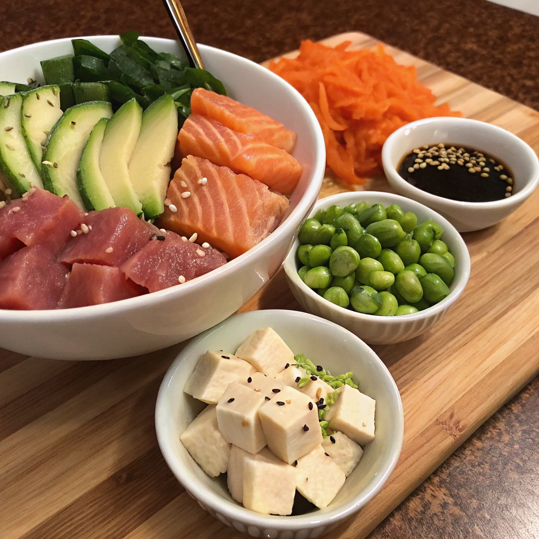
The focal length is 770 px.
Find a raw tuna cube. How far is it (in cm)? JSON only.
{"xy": [170, 262], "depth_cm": 30.7}
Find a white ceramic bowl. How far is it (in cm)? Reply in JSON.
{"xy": [371, 321], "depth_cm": 35.2}
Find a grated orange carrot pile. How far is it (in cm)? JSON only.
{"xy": [357, 102], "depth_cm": 46.9}
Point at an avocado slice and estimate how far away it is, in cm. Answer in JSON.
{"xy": [155, 155], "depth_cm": 34.6}
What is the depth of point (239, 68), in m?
0.398
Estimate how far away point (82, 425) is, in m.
0.340
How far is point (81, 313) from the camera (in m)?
0.283
